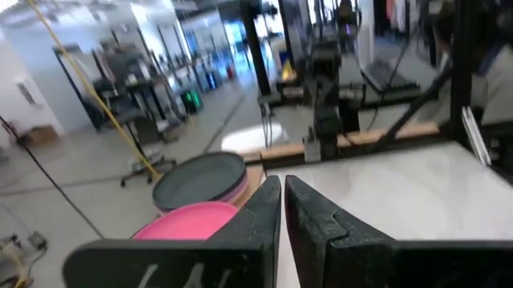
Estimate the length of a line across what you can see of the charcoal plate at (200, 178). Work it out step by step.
True size ≈ 19.8 cm
Edge pixels: (153, 188), (247, 173)
Size in pixels = √((247 − 153)² + (188 − 173)²) = 95 px
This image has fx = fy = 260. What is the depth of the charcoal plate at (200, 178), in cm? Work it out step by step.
Distance = focal length × true size / size in pixels = 260 × 19.8 / 95 = 54.2 cm
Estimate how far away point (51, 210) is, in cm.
280.3
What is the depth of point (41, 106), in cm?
471.1
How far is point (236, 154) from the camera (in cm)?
56.9
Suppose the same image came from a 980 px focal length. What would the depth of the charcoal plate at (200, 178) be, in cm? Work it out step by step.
Distance = focal length × true size / size in pixels = 980 × 19.8 / 95 = 204.3 cm
